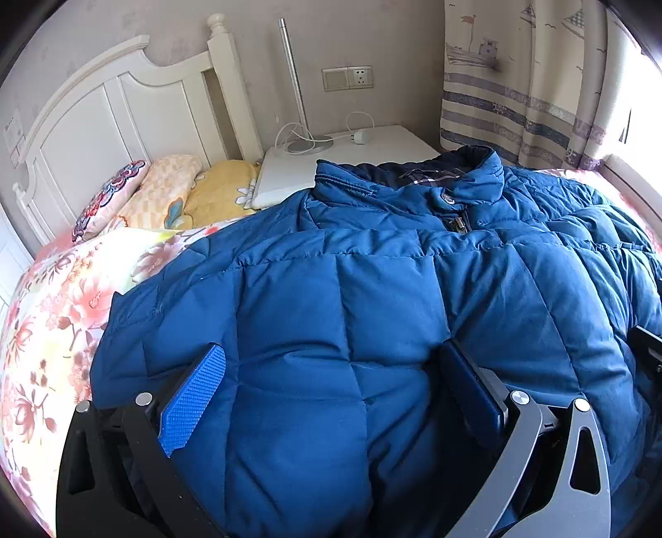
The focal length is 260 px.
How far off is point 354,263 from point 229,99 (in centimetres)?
84.0

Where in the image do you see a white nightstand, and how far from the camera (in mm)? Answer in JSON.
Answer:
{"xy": [372, 145], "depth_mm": 682}

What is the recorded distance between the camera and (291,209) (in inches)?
8.01

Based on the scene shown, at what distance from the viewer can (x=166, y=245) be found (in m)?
0.240

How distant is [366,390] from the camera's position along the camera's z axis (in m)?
0.089

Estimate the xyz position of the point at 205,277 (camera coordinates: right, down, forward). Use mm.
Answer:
(-64, 2, 117)

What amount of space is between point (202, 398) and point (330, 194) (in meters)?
0.176

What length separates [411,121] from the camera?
2.639 feet

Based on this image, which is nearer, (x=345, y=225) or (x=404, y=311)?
(x=404, y=311)

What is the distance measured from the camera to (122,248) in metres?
0.234

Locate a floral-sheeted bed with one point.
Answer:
[53, 314]

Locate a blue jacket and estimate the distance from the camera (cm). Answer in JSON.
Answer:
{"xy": [372, 289], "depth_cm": 10.3}

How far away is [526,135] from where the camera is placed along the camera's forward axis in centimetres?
40.0

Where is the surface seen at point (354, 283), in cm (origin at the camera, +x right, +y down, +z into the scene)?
(0.9, 0.4, 10.5)

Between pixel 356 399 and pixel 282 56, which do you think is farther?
pixel 282 56

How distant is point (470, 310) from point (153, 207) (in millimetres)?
717

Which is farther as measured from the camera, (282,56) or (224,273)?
(282,56)

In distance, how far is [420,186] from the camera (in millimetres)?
193

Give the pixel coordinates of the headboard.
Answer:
(102, 104)

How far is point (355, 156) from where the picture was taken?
2.119 feet

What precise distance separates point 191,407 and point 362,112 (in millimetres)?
946
